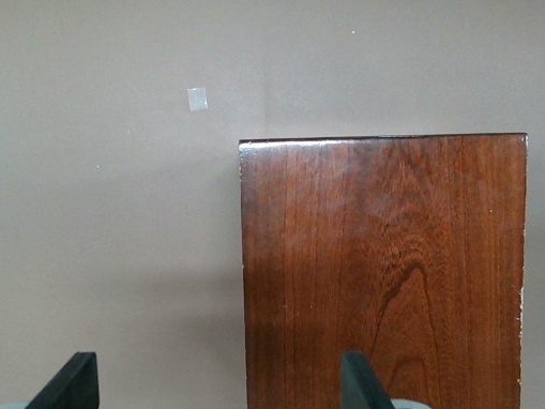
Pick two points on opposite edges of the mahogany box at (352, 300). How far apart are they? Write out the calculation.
Physical span ≈ 25.3 cm
Opposite edges: (244, 303), (521, 296)
Apparent span = √((521 - 244)² + (303 - 296)²) = 277 px
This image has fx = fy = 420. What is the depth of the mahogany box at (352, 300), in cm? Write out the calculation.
Depth = focal length · physical span / apparent span = 420 · 25.3 / 277 = 38.4 cm
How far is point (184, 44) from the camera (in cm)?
56.1
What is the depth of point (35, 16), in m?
0.56
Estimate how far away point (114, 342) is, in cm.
59.5
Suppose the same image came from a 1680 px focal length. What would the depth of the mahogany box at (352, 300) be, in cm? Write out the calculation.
Depth = focal length · physical span / apparent span = 1680 · 25.3 / 277 = 153.4 cm
